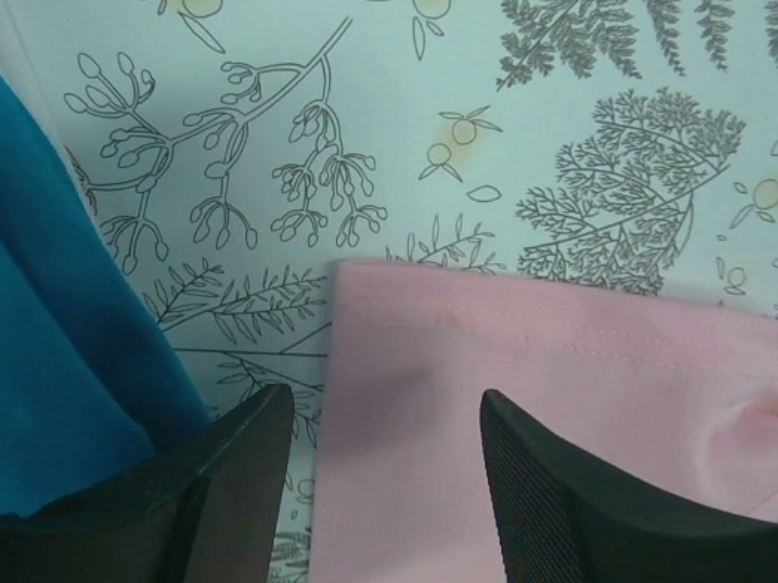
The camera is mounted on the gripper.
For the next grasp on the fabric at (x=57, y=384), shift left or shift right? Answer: Left
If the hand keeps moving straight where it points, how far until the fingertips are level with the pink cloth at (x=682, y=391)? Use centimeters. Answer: 2.2 centimeters
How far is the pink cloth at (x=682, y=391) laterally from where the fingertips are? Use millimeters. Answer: 95 millimeters to the right
